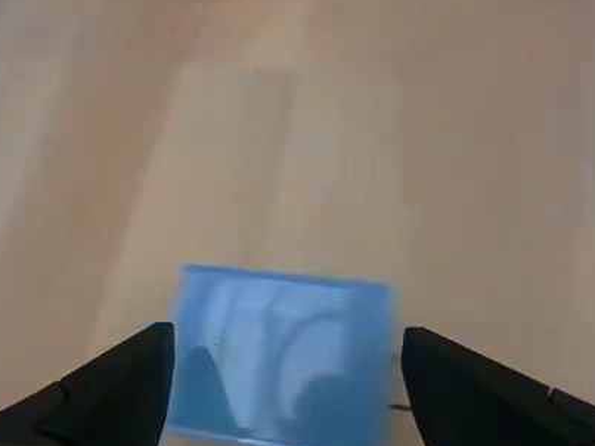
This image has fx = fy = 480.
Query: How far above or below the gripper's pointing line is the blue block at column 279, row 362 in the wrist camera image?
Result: 0.6 centimeters down
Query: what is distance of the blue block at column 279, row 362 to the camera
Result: 11.4 centimeters
